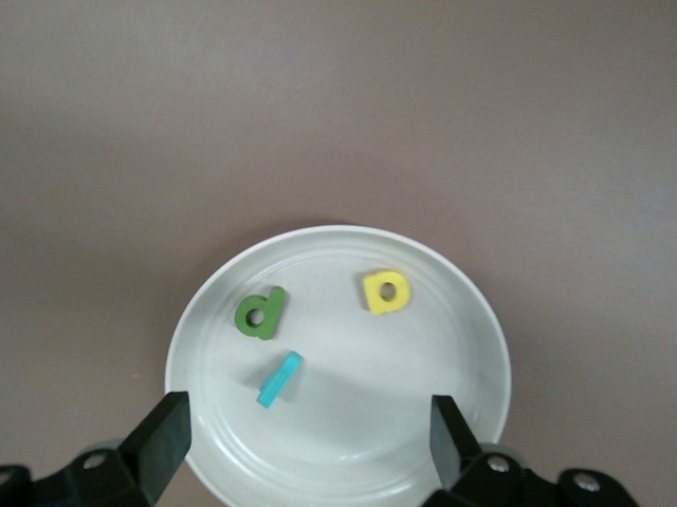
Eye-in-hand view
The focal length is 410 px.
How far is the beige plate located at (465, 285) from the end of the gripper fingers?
10.7 cm
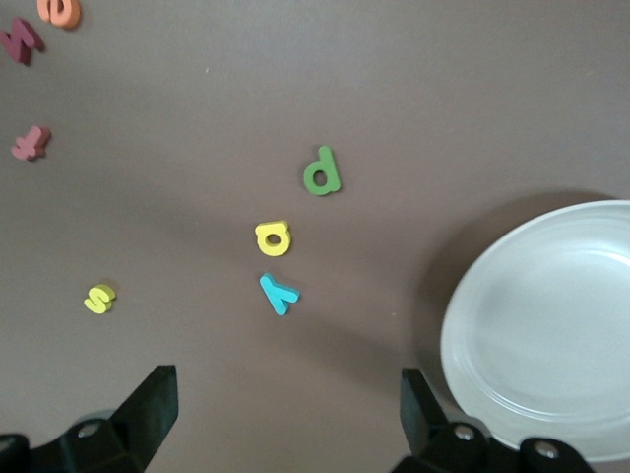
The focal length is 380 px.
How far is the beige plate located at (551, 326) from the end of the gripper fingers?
21.8 cm
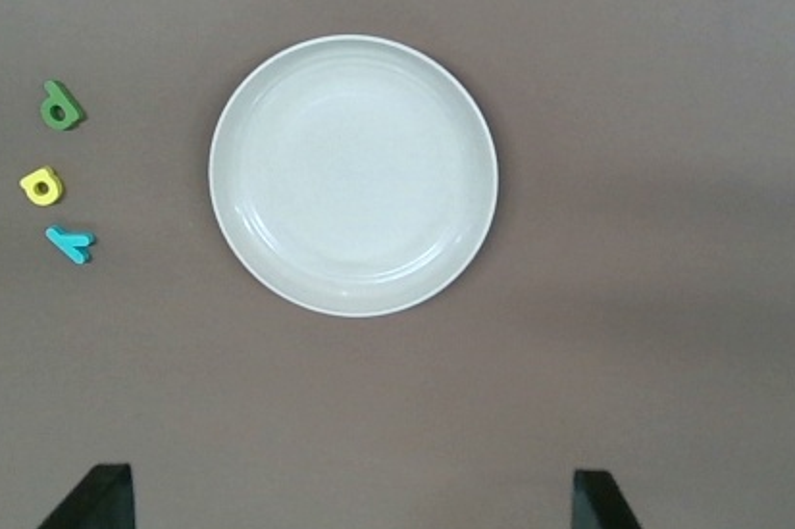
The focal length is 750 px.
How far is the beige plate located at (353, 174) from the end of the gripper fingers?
37.9 cm
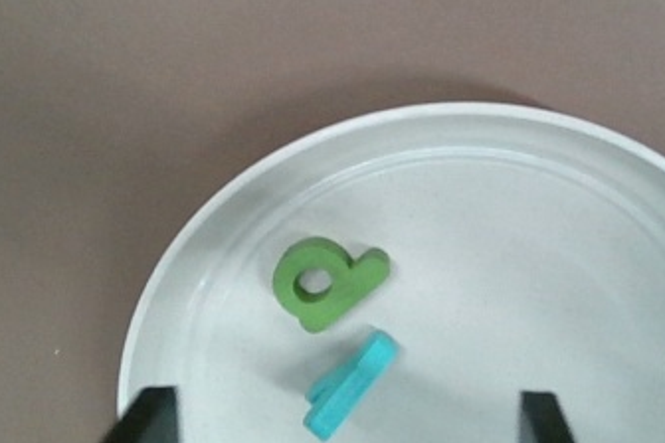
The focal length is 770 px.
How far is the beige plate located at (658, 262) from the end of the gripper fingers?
10.6 cm
